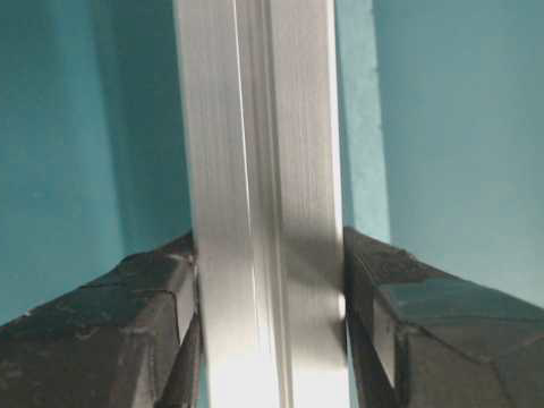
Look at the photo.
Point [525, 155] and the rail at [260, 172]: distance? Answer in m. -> 0.127
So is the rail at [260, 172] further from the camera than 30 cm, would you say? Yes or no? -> no
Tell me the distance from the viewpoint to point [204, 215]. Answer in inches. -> 5.5
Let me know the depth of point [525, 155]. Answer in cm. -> 23.4
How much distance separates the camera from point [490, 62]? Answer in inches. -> 9.0
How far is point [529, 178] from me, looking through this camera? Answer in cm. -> 23.5
